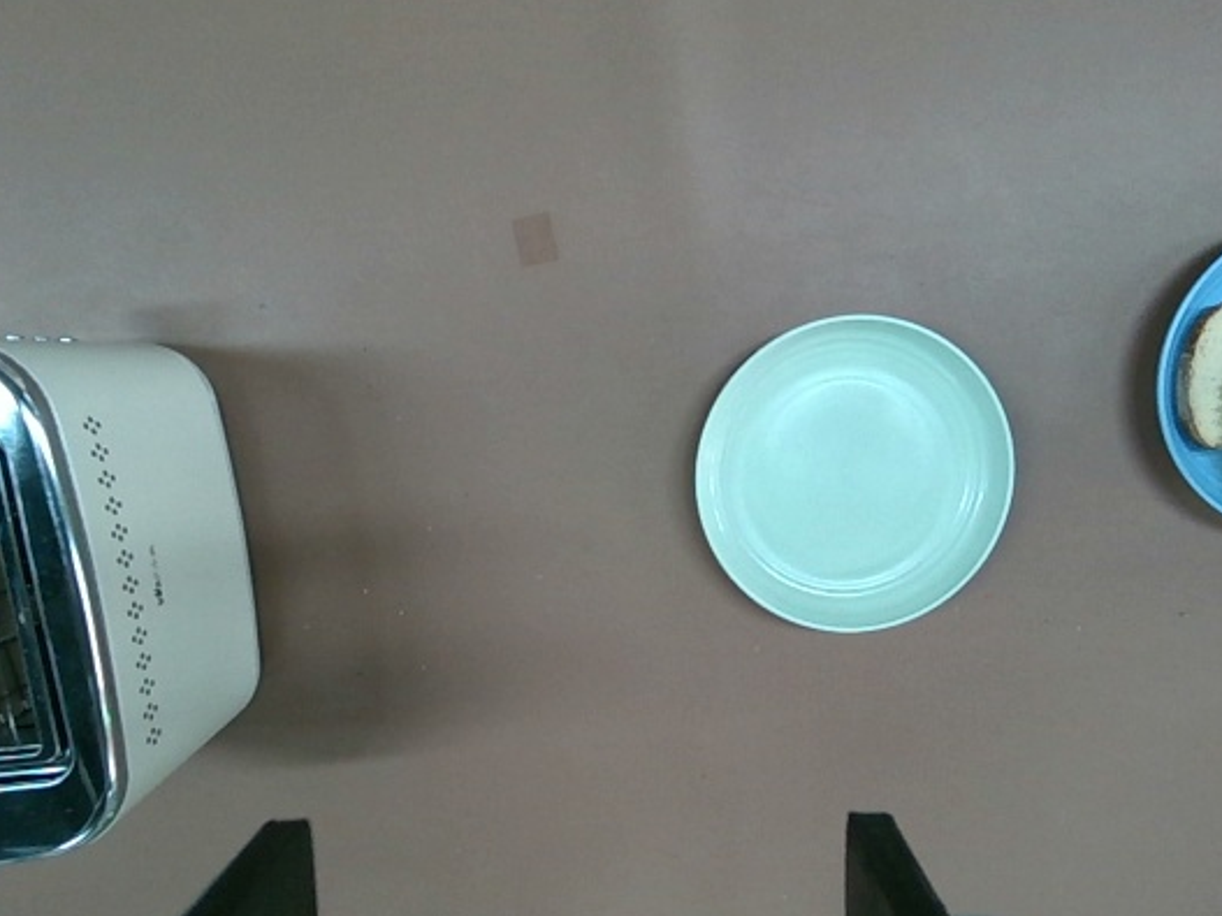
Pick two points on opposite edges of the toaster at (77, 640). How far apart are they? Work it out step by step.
True size ≈ 25.0 cm
Endpoints: (77, 342), (77, 847)
Apparent size = 847 - 342 = 505 px
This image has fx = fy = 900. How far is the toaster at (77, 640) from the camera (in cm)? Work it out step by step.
Distance = focal length · true size / apparent size = 900 · 25.0 / 505 = 44.6 cm
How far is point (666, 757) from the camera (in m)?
0.612
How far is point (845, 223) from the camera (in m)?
0.558
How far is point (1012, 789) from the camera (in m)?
0.617
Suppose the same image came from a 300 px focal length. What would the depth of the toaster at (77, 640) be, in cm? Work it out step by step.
Distance = focal length · true size / apparent size = 300 · 25.0 / 505 = 14.9 cm
